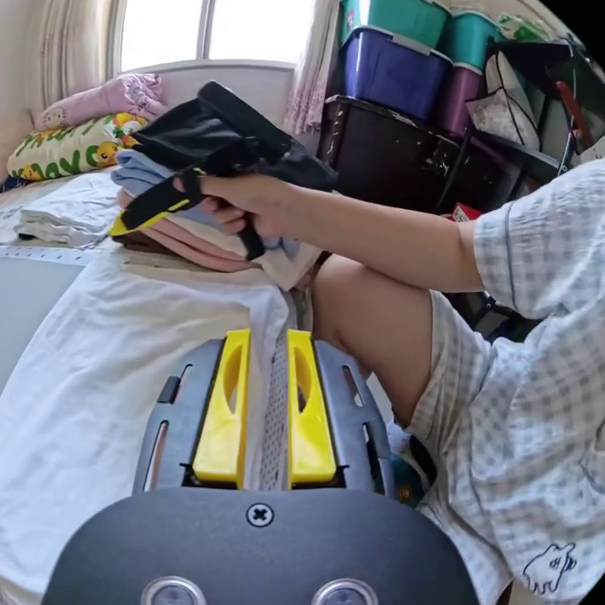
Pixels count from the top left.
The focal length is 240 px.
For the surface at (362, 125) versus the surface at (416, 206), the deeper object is the surface at (416, 206).
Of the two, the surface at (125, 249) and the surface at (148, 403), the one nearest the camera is the surface at (148, 403).
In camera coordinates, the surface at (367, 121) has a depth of 31 inches.
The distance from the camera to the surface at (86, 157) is 28 inches.
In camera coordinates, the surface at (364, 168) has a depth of 37 inches.
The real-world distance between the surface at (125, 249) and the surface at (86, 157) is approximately 38 inches.
